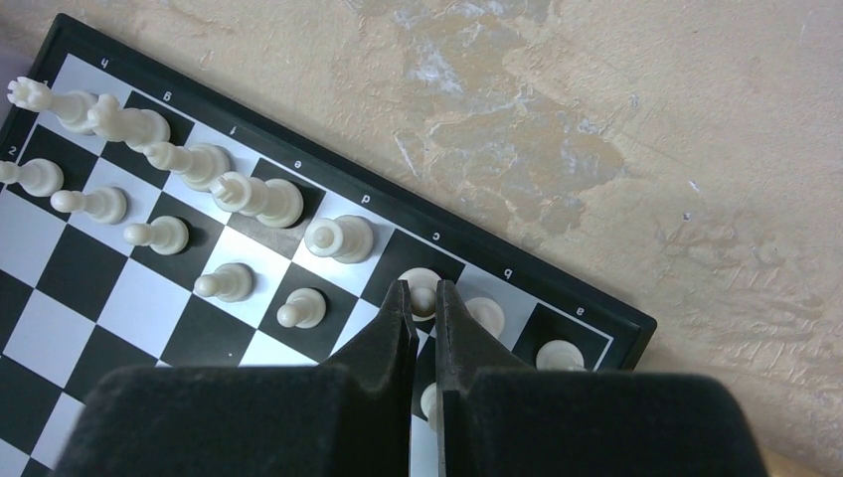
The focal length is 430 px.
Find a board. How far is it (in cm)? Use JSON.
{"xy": [103, 312], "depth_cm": 18.0}
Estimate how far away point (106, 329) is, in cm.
18.0
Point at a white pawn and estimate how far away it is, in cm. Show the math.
Position in the image: (39, 176)
Edge pixels: (31, 159), (31, 195)
Apparent span = 195 - 159 = 36 px
True span ≈ 1.5 cm
Depth = focal length * true span / apparent span = 430 * 1.5 / 36 = 17.9 cm
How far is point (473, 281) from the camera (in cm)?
17.0
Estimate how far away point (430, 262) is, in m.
0.171
